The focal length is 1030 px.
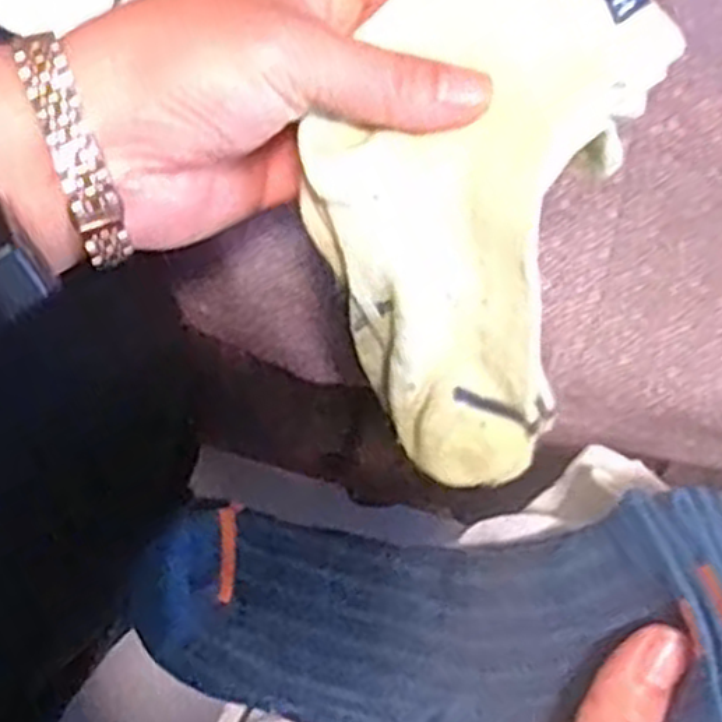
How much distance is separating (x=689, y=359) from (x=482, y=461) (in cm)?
13.9

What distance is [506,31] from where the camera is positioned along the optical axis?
0.307 metres

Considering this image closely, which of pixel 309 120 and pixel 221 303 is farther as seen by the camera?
pixel 221 303

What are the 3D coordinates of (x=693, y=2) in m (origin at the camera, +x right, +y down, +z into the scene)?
(0.157, -0.170, 0.507)

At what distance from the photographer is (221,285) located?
46.8 cm

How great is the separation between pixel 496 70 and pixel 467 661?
7.01 inches

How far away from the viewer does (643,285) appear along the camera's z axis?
44.2 centimetres

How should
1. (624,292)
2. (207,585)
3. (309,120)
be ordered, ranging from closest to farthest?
1. (309,120)
2. (207,585)
3. (624,292)

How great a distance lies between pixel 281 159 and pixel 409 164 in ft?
0.180

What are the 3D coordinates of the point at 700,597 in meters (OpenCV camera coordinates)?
(0.092, 0.064, 0.287)

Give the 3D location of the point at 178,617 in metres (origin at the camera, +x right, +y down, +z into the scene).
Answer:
(-0.059, 0.083, 0.329)

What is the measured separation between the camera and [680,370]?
1.448 feet

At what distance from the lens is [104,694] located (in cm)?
76.5

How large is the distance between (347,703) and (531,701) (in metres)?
0.057

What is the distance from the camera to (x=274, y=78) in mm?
274

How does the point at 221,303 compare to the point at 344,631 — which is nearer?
the point at 344,631

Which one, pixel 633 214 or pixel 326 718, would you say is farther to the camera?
pixel 633 214

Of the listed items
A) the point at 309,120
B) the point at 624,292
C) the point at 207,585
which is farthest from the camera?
the point at 624,292

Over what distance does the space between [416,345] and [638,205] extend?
171mm

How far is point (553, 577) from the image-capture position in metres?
0.316

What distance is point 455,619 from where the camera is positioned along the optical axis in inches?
12.72

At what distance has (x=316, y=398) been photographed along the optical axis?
56.8 cm

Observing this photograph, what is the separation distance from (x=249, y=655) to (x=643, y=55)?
0.220 meters
